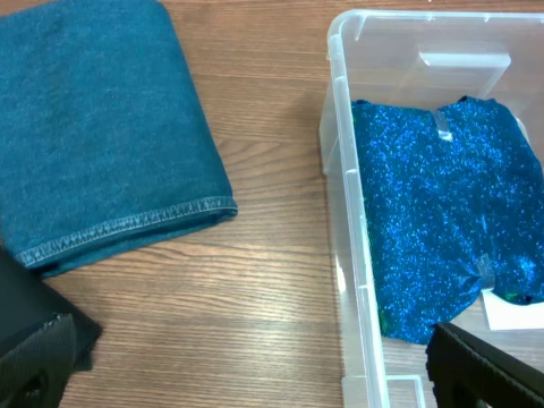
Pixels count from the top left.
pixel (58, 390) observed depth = 0.085 meters
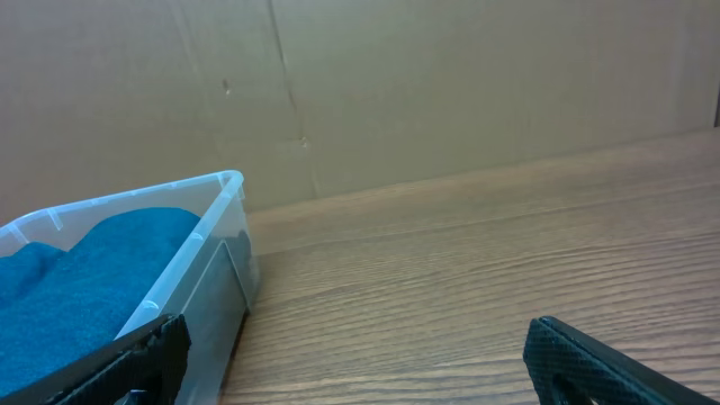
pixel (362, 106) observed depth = 0.597 meters
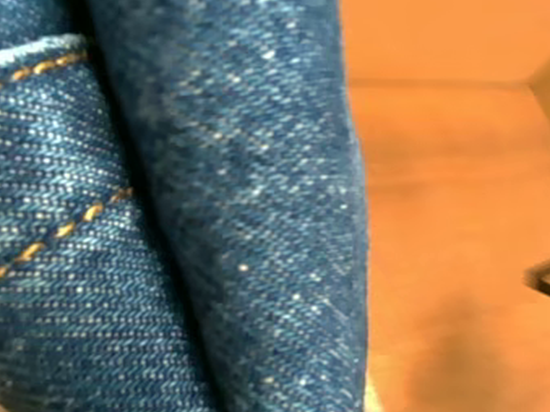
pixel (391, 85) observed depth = 0.847 meters
